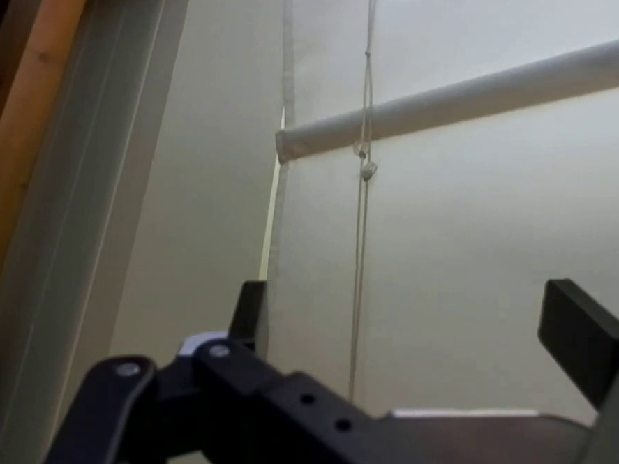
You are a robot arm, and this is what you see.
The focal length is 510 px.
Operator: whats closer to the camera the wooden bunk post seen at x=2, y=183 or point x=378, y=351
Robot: point x=378, y=351
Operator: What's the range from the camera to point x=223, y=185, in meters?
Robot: about 0.397 m
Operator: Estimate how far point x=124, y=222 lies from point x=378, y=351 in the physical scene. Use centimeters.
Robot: about 28.1 cm
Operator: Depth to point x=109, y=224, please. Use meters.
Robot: about 0.468 m
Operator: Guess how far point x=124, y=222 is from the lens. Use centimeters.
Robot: about 45.5 cm
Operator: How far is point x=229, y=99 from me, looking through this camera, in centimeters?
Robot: about 42.8 cm
